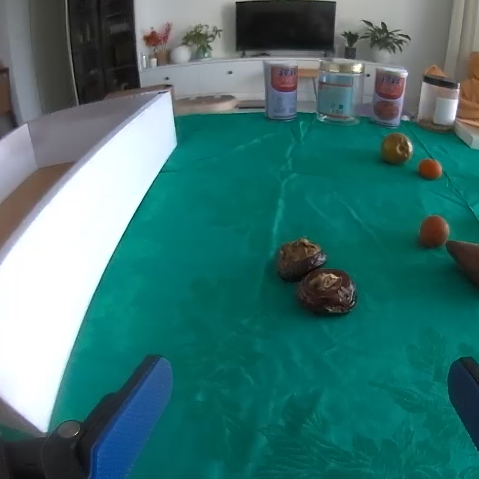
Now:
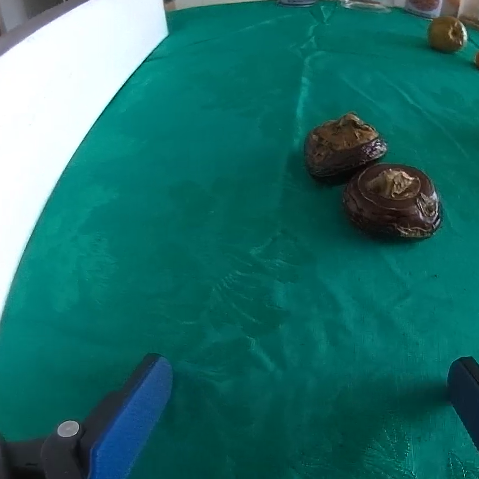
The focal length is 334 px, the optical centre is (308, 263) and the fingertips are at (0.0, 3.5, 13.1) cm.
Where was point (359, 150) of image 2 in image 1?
[307, 261]
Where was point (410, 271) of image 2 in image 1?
[336, 333]
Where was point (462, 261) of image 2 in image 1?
[370, 326]
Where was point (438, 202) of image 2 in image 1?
[354, 290]
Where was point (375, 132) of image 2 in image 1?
[319, 248]
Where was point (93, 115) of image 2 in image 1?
[126, 220]
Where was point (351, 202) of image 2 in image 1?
[300, 293]
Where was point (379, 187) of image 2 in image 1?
[316, 284]
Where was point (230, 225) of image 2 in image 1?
[229, 307]
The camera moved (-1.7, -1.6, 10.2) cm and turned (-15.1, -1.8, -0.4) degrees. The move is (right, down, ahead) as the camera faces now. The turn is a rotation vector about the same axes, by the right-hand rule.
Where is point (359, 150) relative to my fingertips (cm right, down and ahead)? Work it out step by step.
In image 1: (307, 261)
Lens distortion: too large to triangulate
Depth ≈ 15.1 cm
Right of the camera ≈ 2.4 cm
Down from the camera ≈ -5.3 cm
From the fingertips = (right, down, depth) − fingertips = (2.4, -5.3, 15.1) − (0.0, 3.5, 13.1) = (2.4, -8.8, 2.0) cm
Between the fingers? no
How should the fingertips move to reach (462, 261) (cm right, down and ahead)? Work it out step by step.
In image 1: (370, 326)
Lens distortion: too large to triangulate
Depth ≈ 14.2 cm
Right of the camera ≈ 7.0 cm
Down from the camera ≈ -0.1 cm
From the fingertips = (right, down, depth) − fingertips = (7.0, -0.1, 14.2) − (0.0, 3.5, 13.1) = (7.0, -3.6, 1.1) cm
Between the fingers? no
